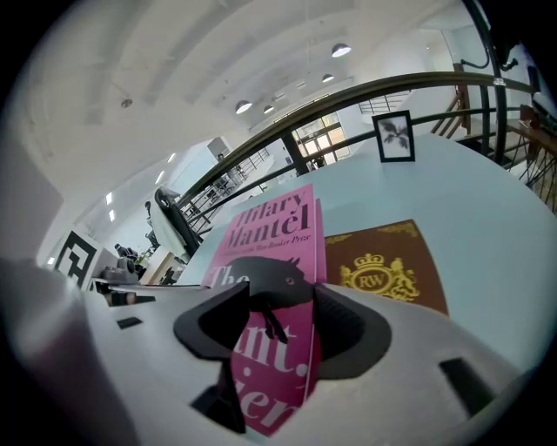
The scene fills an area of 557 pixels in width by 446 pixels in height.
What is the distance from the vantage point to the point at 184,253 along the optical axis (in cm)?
80.8

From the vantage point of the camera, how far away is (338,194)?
0.36 m

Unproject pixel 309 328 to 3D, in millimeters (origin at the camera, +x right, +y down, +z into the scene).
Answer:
(22, 84, 80)

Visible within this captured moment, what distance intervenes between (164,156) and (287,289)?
3974 mm

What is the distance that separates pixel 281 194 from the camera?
22.37 inches

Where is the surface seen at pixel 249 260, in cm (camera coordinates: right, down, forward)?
(-3.4, 4.7, 13.6)

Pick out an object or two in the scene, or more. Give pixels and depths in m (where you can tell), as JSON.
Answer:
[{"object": "pink cover", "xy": [270, 234], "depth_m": 0.144}, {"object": "brown book", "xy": [392, 266]}]

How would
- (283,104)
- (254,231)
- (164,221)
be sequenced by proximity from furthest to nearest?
(283,104) > (164,221) > (254,231)

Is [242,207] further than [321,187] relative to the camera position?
Yes

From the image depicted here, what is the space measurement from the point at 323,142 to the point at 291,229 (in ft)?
24.72

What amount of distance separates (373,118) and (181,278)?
0.93m

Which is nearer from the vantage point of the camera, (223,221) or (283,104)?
(223,221)

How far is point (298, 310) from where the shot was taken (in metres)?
0.09

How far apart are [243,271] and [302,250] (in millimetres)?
68

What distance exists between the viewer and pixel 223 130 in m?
4.33

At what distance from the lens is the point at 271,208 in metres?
0.17

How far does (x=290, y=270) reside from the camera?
4.38 inches

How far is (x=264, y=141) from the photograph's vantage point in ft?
2.05
